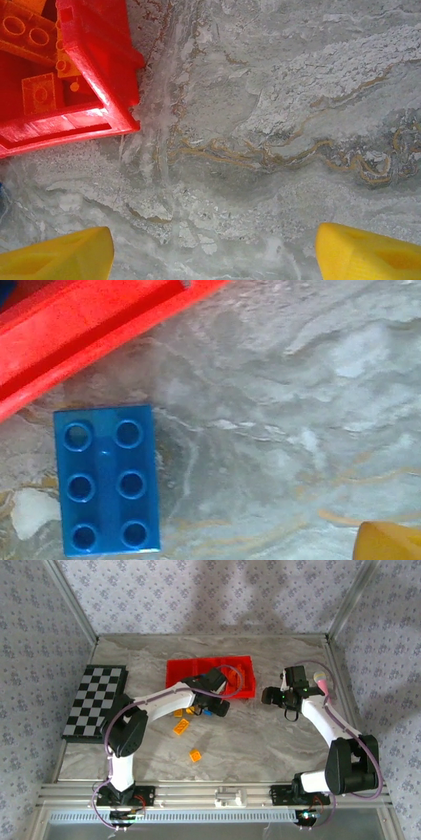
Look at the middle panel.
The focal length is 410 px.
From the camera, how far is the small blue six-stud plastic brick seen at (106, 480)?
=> Maybe 13.1 cm.
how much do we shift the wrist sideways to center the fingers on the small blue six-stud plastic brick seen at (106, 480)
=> Approximately 1.8 cm left.
